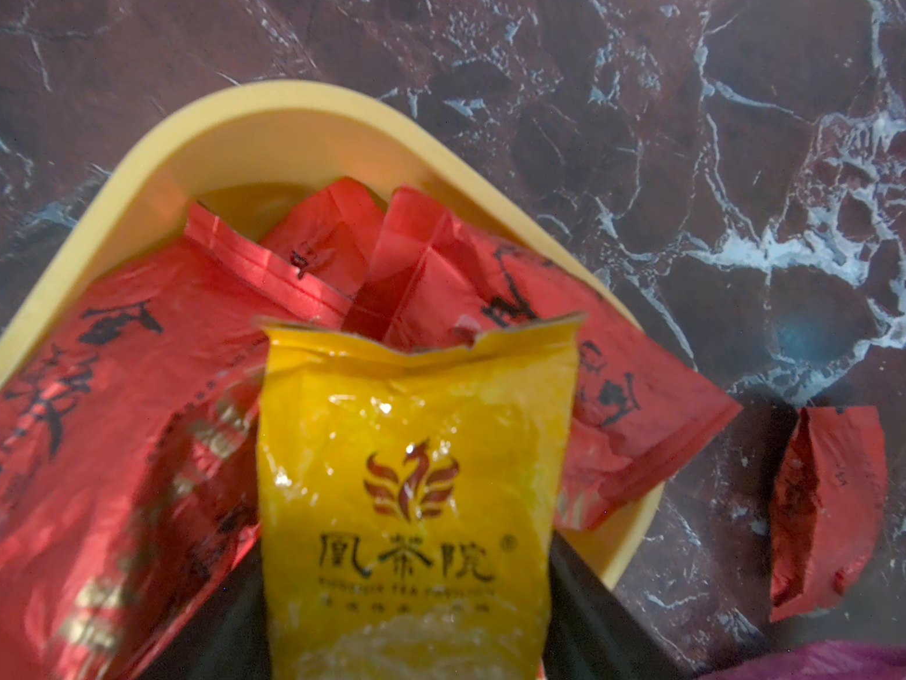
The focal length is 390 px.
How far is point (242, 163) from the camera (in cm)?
10.5
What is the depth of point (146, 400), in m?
0.076
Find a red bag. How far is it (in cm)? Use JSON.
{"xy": [56, 526], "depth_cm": 7.2}
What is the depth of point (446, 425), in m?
0.066
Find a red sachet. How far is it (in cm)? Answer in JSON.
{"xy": [830, 487], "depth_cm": 18.3}
